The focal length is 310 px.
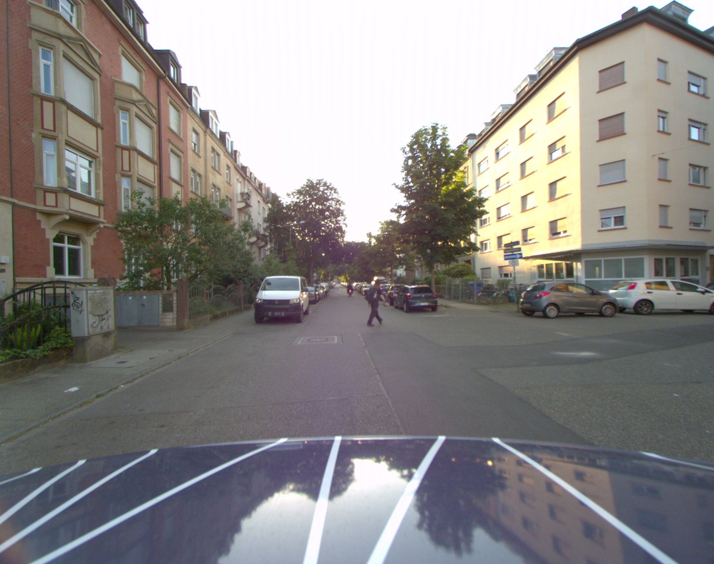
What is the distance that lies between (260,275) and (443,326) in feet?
45.2

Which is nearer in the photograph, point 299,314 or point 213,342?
point 213,342

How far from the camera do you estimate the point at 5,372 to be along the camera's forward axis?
4.57m

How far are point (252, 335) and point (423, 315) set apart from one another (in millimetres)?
9060

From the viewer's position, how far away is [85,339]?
568 centimetres

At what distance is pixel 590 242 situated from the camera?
20.2 m

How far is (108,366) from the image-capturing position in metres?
6.14

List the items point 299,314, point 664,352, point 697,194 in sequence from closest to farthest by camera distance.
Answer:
point 664,352 < point 299,314 < point 697,194

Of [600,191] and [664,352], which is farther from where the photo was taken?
[600,191]

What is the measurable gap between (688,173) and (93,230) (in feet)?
110

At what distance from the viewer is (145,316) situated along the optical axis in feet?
32.9

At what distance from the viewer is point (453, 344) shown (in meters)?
8.17

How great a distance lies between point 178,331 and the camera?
10011 mm

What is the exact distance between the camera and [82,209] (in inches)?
485

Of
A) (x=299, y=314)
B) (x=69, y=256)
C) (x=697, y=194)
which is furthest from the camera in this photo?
(x=697, y=194)

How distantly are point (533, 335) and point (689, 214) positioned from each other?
19652 millimetres

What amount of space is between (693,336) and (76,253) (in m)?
22.6

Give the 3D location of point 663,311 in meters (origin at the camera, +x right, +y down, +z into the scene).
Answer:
(12.53, 1.20, 13.42)

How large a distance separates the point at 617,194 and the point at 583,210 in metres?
1.70

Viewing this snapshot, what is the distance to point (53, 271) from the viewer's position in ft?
37.9

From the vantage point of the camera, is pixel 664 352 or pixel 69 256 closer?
pixel 664 352

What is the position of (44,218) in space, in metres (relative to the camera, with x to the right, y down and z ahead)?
(-12.20, -2.46, 11.19)

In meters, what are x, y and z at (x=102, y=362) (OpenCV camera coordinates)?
(-5.39, 1.69, 6.12)
